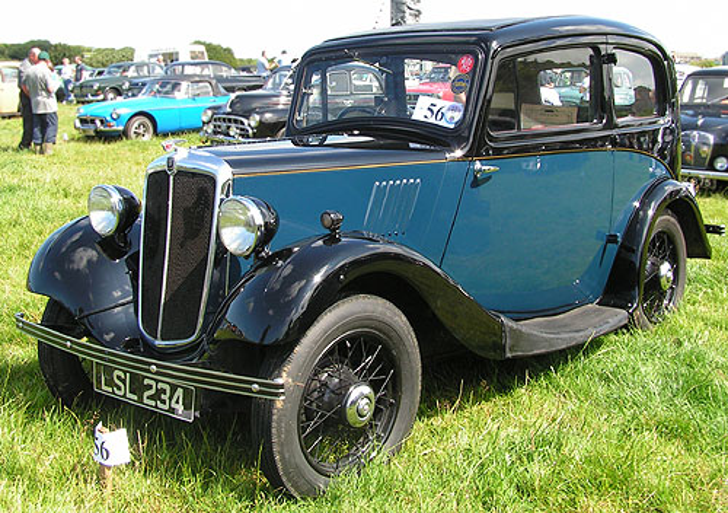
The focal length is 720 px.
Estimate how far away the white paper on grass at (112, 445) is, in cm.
244.7
